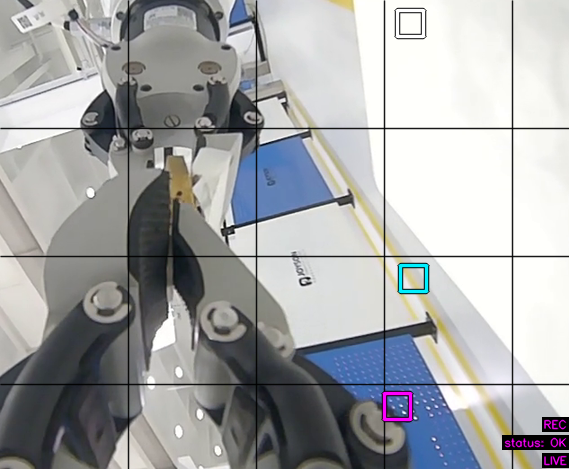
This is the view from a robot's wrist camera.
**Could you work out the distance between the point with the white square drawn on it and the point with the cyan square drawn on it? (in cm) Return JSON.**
{"result_cm": 254.1}

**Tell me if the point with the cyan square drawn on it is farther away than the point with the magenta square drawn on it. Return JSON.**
{"result": true}

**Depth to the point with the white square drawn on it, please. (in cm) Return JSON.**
{"result_cm": 51.0}

